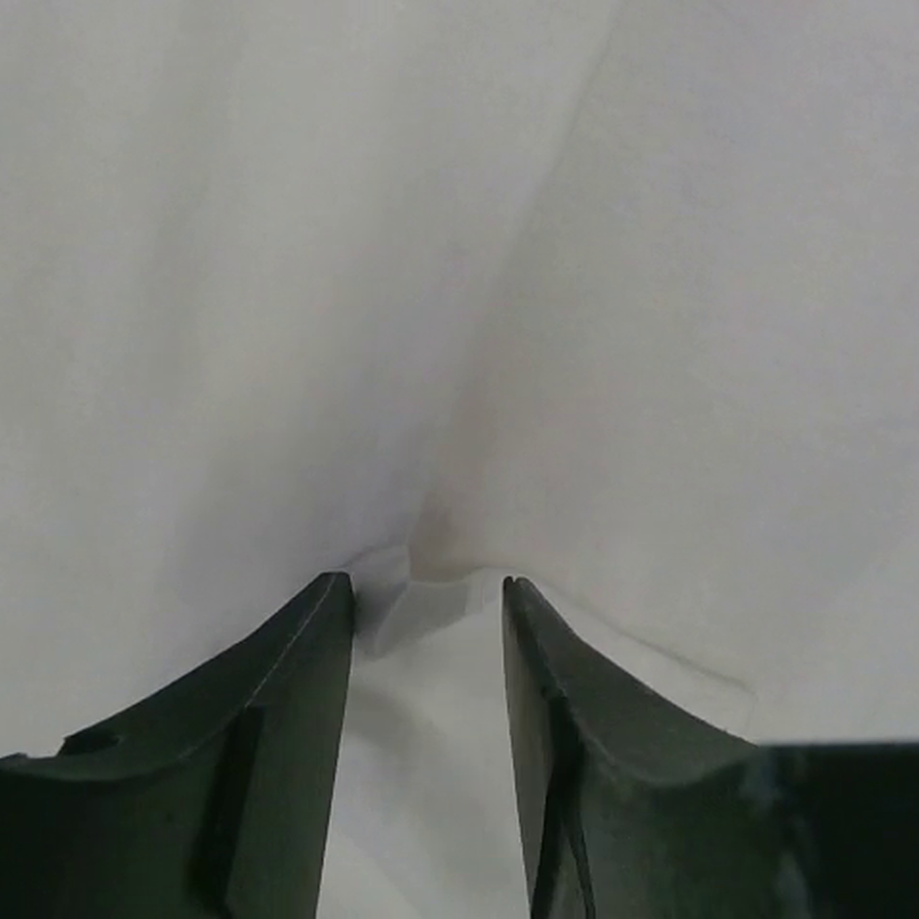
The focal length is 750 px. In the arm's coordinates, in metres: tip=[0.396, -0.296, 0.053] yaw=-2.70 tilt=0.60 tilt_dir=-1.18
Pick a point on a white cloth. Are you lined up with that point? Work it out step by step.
White cloth: at (669, 295)
Spot straight below the gripper: (425, 526)
Error right in the picture ≈ 0.058 m
Error up in the picture ≈ 0.057 m
Picture right, in the arm's axes = (cos(yaw), sin(yaw)) = (cos(-2.70), sin(-2.70)) = (-0.904, -0.427)
Picture up, in the arm's axes = (-sin(yaw), cos(yaw)) = (0.427, -0.904)
Move = error right × picture right + error up × picture up = 0.058 × (-0.904, -0.427) + 0.057 × (0.427, -0.904) = (-0.028, -0.076) m
New position = tip + move = (0.396, -0.296) + (-0.028, -0.076) = (0.368, -0.372) m
Distance to move = √((-0.028)² + (-0.076)²) = 0.081 m
Lined up (within 0.02 m)? 0.081 ≥ 0.02, so no
